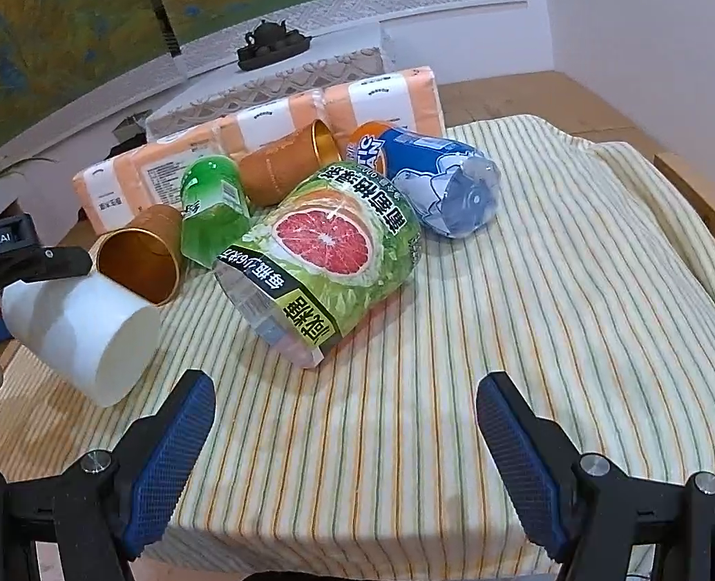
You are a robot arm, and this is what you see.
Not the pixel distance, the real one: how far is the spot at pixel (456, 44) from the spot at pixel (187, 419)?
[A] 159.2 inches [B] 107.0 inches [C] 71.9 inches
C
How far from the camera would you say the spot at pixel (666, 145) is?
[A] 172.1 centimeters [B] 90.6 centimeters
B
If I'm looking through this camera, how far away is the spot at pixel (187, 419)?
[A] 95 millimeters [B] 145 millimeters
A
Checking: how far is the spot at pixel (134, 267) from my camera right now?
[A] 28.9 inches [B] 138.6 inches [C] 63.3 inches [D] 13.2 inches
D
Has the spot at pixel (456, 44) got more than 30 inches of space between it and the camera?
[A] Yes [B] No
A
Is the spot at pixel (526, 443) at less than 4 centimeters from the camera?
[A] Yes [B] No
B
